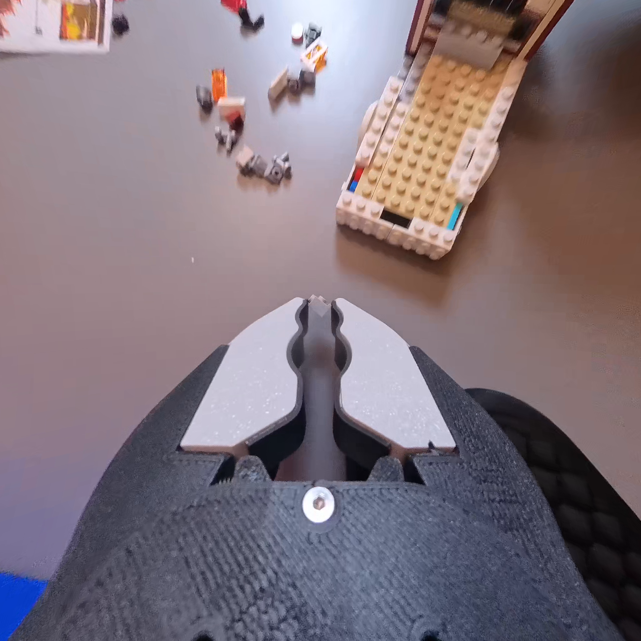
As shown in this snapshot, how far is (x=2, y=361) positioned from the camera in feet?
0.534

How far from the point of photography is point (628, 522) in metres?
0.128

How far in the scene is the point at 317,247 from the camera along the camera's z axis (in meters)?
0.162

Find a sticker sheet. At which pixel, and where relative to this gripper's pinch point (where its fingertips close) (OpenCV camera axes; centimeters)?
(55, 26), offset (-17.2, -18.2, 3.1)

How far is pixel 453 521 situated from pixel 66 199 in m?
0.246

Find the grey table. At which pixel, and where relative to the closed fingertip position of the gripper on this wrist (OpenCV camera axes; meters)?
(104, 242), offset (-0.133, -0.039, 0.022)

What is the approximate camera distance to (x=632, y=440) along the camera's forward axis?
0.148m

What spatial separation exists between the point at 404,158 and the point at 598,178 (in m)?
0.120

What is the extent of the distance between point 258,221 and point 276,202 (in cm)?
1.6

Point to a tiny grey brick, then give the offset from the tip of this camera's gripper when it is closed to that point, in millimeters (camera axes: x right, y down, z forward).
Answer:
(318,302), offset (-1, 0, 0)

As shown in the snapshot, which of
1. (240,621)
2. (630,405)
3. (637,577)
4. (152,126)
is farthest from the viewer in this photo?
(152,126)

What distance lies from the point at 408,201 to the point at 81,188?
0.653ft

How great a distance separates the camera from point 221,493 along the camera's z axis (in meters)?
0.051

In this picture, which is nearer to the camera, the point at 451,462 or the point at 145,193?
the point at 451,462

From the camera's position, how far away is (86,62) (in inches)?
6.85

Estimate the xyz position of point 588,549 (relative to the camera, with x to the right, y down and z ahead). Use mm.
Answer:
(126, 108, 126)

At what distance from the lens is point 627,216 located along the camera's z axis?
0.514 ft

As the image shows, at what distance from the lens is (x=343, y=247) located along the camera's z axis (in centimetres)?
16.2

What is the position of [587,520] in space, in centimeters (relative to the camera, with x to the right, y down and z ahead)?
(12.7, 9.5, 12.8)

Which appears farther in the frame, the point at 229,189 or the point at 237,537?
the point at 229,189
